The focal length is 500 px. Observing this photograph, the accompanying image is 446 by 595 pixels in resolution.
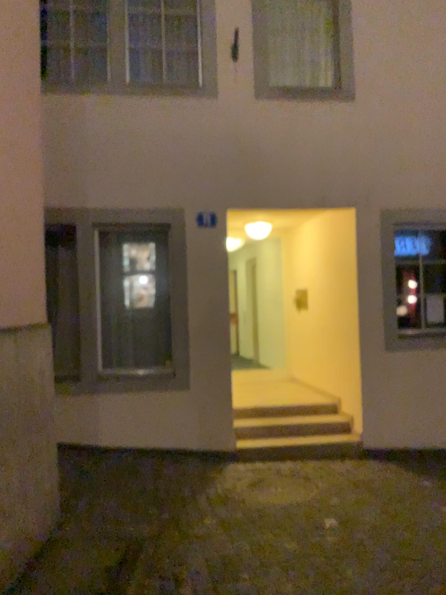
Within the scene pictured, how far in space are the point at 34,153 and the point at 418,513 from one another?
12.4ft

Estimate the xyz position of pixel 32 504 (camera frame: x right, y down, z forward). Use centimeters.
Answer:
(-118, 132, 310)

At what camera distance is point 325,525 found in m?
3.54

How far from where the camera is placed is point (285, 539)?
3318mm

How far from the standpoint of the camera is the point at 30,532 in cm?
305

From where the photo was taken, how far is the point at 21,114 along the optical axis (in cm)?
309

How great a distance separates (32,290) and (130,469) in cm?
228

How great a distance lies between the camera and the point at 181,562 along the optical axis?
3.02 metres

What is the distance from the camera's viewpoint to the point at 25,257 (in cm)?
314

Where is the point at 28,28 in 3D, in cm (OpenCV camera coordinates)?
(-128, -174, 330)

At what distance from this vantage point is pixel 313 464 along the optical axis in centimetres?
497

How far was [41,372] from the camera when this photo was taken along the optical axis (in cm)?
333

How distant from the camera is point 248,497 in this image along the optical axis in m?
4.08

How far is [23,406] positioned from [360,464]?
11.2 ft

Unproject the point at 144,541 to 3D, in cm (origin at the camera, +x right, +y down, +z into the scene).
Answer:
(-51, 165, 330)
